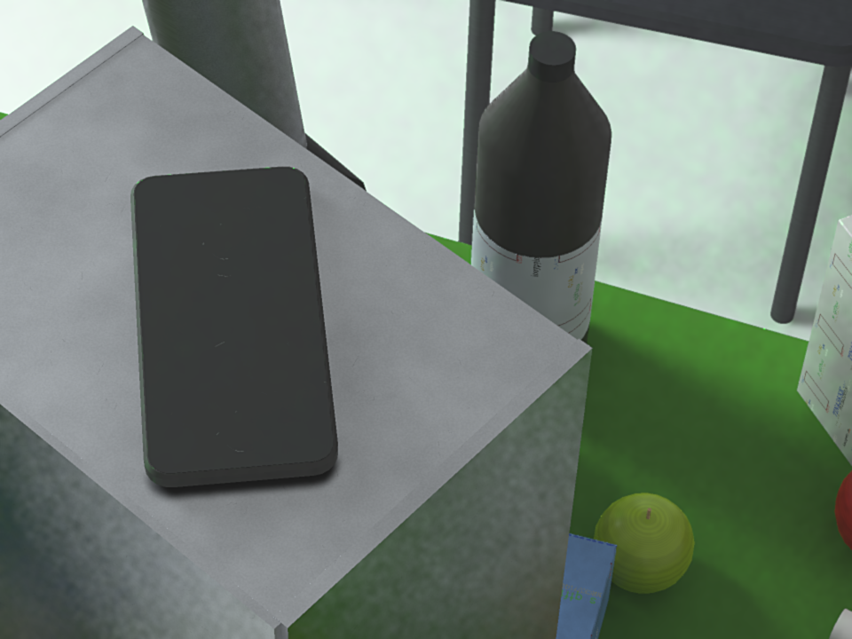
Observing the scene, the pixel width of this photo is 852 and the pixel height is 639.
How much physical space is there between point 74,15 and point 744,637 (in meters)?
1.727

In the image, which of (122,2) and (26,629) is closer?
(26,629)

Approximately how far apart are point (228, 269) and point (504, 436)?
134mm

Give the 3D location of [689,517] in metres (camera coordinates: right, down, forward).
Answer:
(0.184, 0.139, 1.651)

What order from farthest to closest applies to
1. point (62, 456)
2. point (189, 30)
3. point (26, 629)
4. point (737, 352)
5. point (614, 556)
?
point (737, 352)
point (614, 556)
point (189, 30)
point (26, 629)
point (62, 456)

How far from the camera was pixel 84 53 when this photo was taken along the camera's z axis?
3022mm

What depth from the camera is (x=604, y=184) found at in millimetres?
1576

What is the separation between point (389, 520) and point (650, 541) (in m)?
0.690

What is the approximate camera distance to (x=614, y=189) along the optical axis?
2.899 meters

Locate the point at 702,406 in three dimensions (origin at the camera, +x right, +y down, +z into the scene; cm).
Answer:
(20.0, 6.3, 171.0)

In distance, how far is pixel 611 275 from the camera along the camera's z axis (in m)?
2.815

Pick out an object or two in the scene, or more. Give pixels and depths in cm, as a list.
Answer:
- bottle (543, 186): 153.5 cm

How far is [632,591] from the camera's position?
1.593m

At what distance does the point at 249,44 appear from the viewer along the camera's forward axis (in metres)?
1.429

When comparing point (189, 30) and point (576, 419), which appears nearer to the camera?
point (576, 419)

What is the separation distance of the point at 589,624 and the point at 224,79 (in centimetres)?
41.7

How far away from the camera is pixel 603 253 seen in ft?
9.304

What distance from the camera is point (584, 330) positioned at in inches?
66.61
